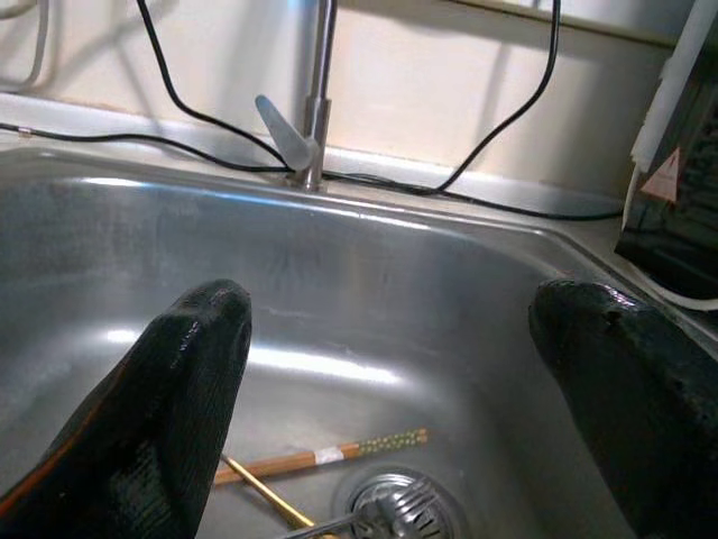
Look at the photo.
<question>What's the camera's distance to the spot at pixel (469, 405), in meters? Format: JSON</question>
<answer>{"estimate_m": 0.403}</answer>
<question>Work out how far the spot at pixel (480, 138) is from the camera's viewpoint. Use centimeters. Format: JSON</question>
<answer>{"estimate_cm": 50.1}</answer>
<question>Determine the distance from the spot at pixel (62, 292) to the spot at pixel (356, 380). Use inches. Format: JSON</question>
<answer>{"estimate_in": 10.4}</answer>
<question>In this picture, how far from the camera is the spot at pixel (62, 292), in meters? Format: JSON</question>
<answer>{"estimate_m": 0.367}</answer>
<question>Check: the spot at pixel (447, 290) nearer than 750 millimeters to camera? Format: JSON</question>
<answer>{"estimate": true}</answer>
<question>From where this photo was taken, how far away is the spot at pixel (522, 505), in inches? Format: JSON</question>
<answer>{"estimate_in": 12.7}</answer>
